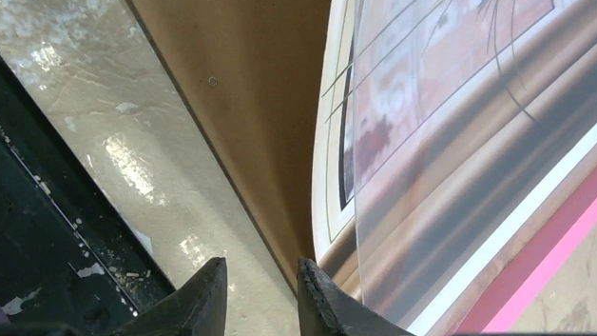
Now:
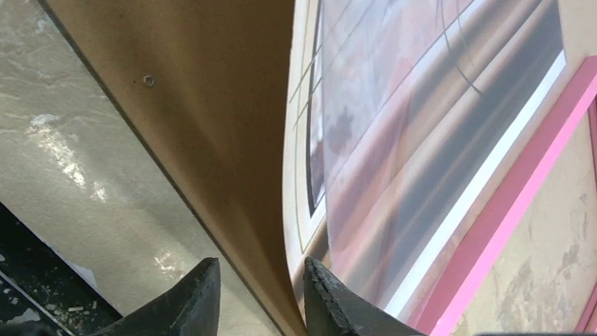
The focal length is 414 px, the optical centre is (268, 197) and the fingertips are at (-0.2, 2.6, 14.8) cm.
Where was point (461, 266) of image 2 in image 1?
[502, 291]
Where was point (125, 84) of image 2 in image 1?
[193, 82]
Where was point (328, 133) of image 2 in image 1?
[364, 136]
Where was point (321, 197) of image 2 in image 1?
[353, 195]
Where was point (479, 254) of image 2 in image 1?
[522, 281]
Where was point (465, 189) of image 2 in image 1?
[512, 212]
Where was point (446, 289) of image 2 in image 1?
[483, 312]
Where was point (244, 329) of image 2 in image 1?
[277, 315]
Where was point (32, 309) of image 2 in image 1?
[99, 264]
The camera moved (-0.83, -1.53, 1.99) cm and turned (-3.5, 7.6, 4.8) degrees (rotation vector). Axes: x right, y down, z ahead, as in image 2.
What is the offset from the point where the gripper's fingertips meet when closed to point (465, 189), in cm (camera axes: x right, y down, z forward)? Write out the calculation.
Same point in image 1: (512, 212)
Lens distortion: small
With the camera's turn undone = (512, 212) rotated by (3.5, -7.6, -4.8) degrees = (443, 170)
Disparity in x = 443 - 465 = -22 px
Pixels from centre = 443 - 268 = 175 px
Depth = (focal length * move right - pixels from centre * move ahead) / disparity = (414 * (-0.83) - 175 * 1.99) / (-22) = (-343.62 - 348.25) / (-22) = -691.87 / (-22) = 31.4 cm
Right of the camera = (x - centre x) * depth / focal length = (465 - 268) * 31.4 / 414 = 14.9 cm
Down from the camera = (y - centre y) * depth / focal length = (189 - 197) * 31.4 / 414 = -0.6 cm
From the fingertips = (right, down, depth) - fingertips = (14.9, -0.6, 31.4) - (-0.2, 2.6, 14.8) = (15.1, -3.2, 16.6) cm
Between the fingers? no
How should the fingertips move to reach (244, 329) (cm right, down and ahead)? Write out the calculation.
Same point in image 1: (277, 315)
Lens distortion: small
With the camera's turn undone = (277, 315) rotated by (3.5, -7.6, -4.8) degrees = (231, 290)
Disparity in y = 290 - 329 = -39 px
Pixels from centre = 290 - 197 = 93 px
Depth = (focal length * move down - pixels from centre * move ahead) / disparity = (414 * (-1.53) - 93 * 1.99) / (-39) = (-633.42 - 185.07) / (-39) = -818.49 / (-39) = 21.0 cm
Right of the camera = (x - centre x) * depth / focal length = (244 - 268) * 21.0 / 414 = -1.2 cm
Down from the camera = (y - centre y) * depth / focal length = (329 - 197) * 21.0 / 414 = 6.7 cm
From the fingertips = (right, down, depth) - fingertips = (-1.2, 6.7, 21.0) - (-0.2, 2.6, 14.8) = (-1.0, 4.1, 6.2) cm
Between the fingers? no
